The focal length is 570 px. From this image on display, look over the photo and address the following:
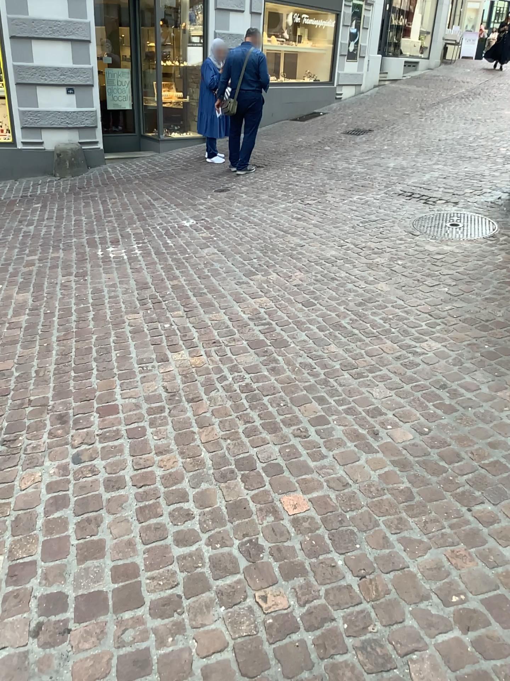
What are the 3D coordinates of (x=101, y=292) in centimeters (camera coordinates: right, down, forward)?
(-108, -28, 399)

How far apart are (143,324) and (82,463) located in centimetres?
131

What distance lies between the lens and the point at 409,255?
4.37m

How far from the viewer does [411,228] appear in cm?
491

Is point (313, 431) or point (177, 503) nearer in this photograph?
point (177, 503)

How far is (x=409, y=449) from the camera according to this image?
7.48ft

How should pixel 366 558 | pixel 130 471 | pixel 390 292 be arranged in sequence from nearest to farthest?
pixel 366 558 → pixel 130 471 → pixel 390 292

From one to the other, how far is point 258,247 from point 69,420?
8.33 ft

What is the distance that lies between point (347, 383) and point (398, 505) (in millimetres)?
850

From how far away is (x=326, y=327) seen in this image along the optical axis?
3.32m

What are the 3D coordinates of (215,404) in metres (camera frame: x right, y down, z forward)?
(-0.18, 0.33, 2.62)

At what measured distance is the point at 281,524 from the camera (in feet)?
6.35

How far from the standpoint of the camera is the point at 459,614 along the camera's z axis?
1.61 m

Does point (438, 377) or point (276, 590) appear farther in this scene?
point (438, 377)

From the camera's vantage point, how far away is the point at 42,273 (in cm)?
442

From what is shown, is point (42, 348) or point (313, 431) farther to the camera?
point (42, 348)

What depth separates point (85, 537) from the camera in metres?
1.92

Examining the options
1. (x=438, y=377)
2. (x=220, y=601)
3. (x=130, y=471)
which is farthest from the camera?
(x=438, y=377)

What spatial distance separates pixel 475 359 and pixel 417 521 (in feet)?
4.18

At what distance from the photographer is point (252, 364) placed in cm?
294

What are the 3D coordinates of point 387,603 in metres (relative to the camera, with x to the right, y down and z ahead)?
(0.39, 0.78, 1.63)

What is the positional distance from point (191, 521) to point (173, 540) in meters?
0.10

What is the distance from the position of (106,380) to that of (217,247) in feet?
7.03
